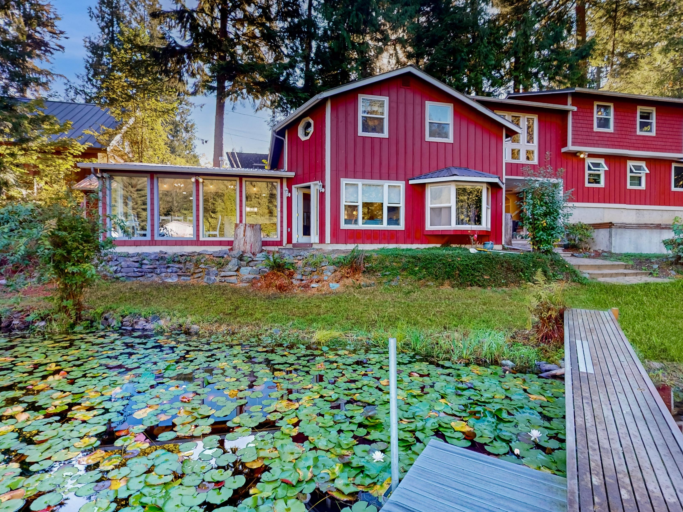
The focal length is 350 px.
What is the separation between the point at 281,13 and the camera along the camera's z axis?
660 inches

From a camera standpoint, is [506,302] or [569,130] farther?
[569,130]

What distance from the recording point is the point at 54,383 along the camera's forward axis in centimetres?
359

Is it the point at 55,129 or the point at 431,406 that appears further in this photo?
the point at 55,129

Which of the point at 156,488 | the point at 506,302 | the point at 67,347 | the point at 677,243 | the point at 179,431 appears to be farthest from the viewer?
the point at 677,243

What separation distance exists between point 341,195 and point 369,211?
1.03 metres

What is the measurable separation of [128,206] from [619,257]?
15.1m

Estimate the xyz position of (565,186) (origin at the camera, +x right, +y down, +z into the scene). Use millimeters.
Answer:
(9208, -2870, 13675)

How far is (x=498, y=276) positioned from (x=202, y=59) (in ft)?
53.7

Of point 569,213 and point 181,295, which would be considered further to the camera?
point 569,213

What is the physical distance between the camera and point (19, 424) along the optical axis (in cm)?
281

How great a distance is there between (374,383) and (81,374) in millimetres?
3049

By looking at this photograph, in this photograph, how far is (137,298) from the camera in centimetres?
720

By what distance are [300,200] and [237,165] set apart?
10.0m

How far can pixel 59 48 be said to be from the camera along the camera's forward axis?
12974mm

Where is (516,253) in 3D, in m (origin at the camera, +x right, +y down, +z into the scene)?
(4.58, -0.08, 8.78)

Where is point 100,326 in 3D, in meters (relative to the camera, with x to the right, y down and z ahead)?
(-3.90, 1.15, 5.98)

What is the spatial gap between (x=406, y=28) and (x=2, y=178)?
1622 centimetres

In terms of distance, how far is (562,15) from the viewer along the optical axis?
704 inches

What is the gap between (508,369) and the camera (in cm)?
383

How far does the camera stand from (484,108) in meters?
10.9

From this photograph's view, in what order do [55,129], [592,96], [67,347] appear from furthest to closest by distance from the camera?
[592,96] > [55,129] > [67,347]

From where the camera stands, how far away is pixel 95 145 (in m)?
15.9
